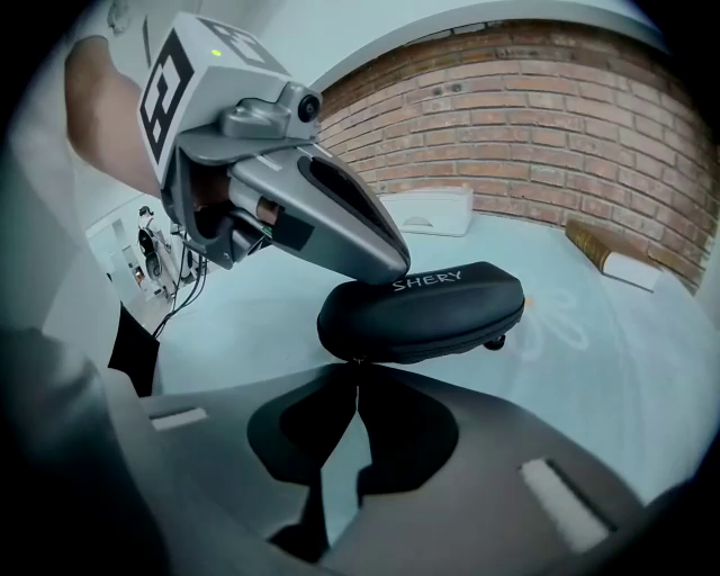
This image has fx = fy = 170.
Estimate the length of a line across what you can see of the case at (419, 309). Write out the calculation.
Real size ≈ 5.4 cm
Endpoints: (414, 274), (427, 358)
Size in the image = sqrt((427 - 414)^2 + (358 - 274)^2) = 85 px
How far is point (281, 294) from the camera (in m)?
0.24
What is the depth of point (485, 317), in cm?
9.3
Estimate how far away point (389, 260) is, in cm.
10.6
